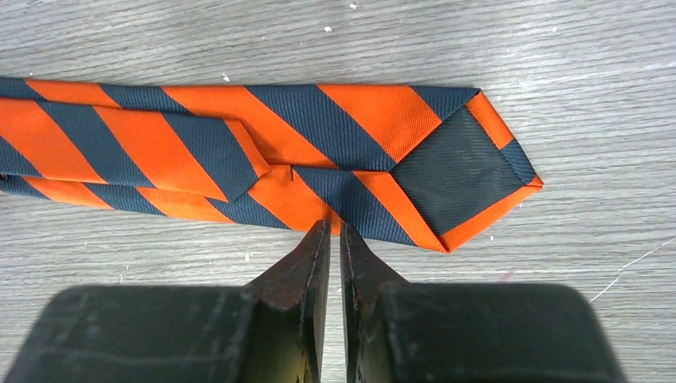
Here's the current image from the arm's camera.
Estimate how far from the lens the point at (114, 97) is.
14.3 cm

please estimate depth for the point at (638, 191)
13.7 cm

Depth of the point at (485, 229) minus depth of the point at (560, 56)?
3.1 cm

Give me the depth of the point at (38, 181).
16.1 cm

Give the depth of the point at (516, 23) relative to the camera.
11.8 cm

